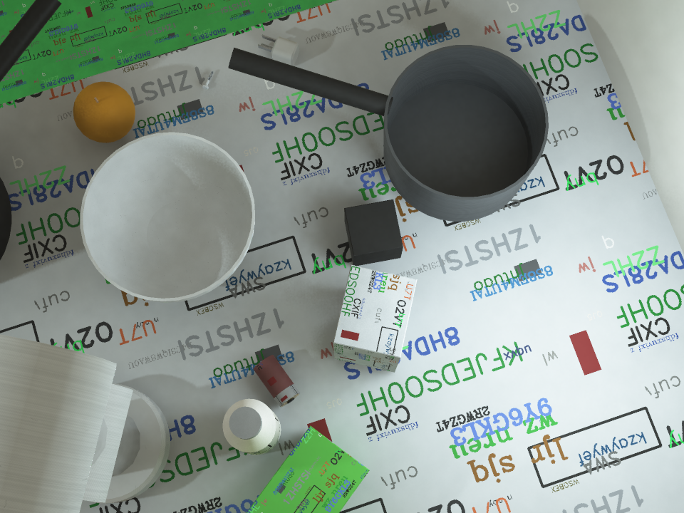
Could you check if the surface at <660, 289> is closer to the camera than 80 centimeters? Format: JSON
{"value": false}

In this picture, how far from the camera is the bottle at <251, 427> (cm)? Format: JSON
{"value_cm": 95.0}

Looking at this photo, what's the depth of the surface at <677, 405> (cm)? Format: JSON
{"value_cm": 107.6}

